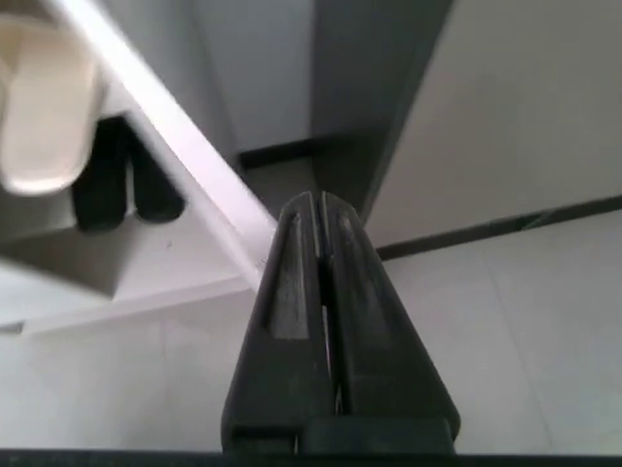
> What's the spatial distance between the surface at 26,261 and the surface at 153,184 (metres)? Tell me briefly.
Straight line: 0.20 m.
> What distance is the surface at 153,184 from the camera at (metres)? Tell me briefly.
I'd estimate 0.59 m.
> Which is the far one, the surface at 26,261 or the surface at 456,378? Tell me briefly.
My answer is the surface at 456,378.
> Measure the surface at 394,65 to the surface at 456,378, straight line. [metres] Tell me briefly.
It comes to 0.77 m.
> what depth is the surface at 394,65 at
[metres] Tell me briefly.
0.35 m from the camera.
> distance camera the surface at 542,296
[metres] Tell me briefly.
0.98 m from the camera.
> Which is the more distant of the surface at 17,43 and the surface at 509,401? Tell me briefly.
The farther one is the surface at 509,401.
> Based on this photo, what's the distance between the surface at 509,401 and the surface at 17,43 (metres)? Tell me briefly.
1.03 m
